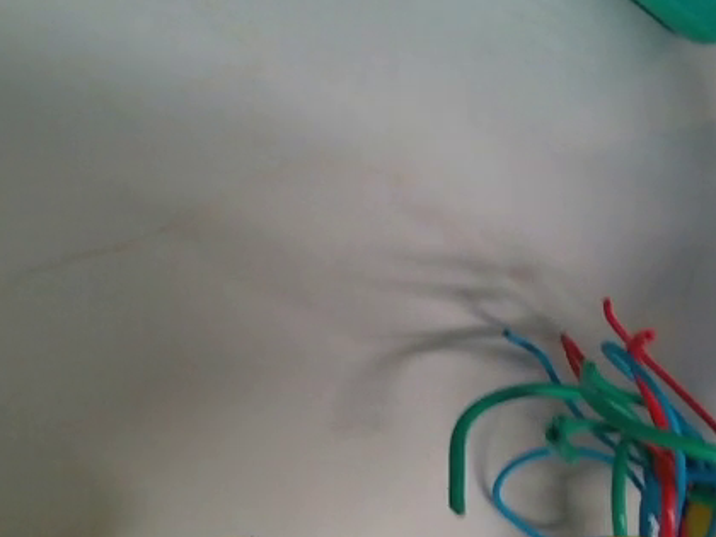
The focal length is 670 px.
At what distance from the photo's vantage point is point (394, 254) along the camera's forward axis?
143 millimetres

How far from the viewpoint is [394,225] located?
5.65 inches

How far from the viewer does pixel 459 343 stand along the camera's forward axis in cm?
15.5

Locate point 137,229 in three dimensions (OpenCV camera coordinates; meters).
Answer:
(-0.034, -0.006, 0.107)

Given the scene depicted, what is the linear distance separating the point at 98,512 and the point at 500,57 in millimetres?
137

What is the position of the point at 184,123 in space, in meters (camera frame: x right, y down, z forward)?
(-0.028, -0.023, 0.114)

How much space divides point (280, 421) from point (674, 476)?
9.3 centimetres

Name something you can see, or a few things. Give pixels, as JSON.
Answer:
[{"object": "cables", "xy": [638, 444]}]

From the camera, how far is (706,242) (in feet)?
0.84

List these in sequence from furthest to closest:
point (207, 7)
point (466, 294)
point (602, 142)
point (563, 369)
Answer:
point (602, 142) > point (563, 369) > point (466, 294) > point (207, 7)

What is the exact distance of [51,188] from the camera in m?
0.10

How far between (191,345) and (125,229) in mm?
21

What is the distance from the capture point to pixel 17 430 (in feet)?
0.31

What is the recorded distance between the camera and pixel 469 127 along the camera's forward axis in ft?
0.53

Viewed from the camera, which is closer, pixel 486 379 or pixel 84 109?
pixel 84 109

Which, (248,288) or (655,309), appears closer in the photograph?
(248,288)

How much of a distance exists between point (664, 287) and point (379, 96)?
140 mm

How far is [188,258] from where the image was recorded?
112 millimetres
